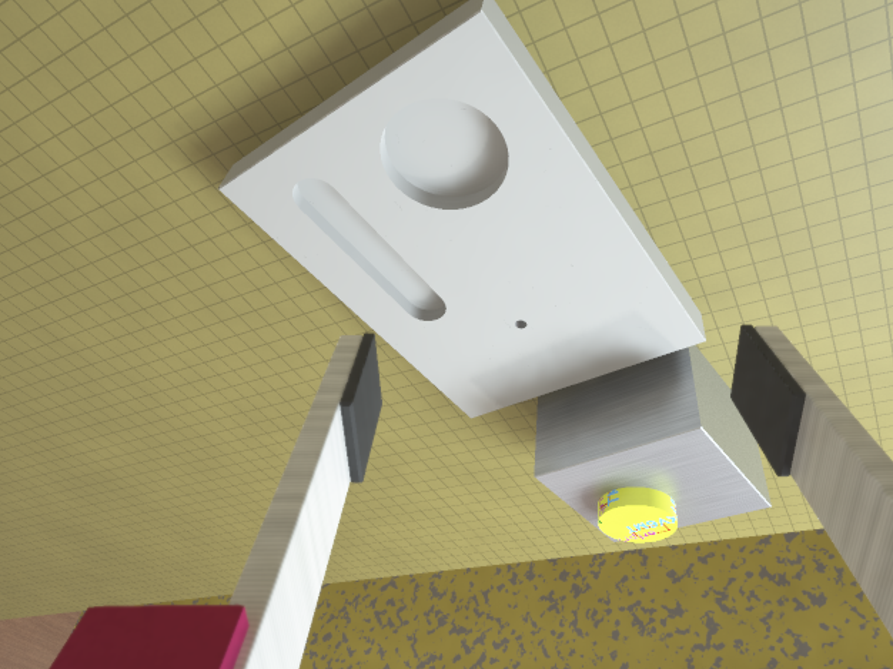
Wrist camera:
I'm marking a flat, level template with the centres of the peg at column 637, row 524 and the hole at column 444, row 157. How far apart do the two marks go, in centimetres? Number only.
18.7
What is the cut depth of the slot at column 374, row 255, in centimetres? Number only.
0.7
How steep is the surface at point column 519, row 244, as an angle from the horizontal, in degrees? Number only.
0
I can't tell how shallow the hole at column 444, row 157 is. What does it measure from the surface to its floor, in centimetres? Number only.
0.8
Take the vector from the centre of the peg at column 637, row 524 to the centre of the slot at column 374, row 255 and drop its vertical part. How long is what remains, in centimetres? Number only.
16.6
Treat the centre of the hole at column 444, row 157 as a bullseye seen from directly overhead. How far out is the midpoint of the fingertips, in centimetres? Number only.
5.6
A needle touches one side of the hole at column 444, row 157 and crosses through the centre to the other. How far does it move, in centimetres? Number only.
4.5
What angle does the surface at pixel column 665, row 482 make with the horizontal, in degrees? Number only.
0
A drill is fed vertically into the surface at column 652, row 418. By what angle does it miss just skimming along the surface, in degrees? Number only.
0
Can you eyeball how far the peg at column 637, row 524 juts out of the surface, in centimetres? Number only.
0.9
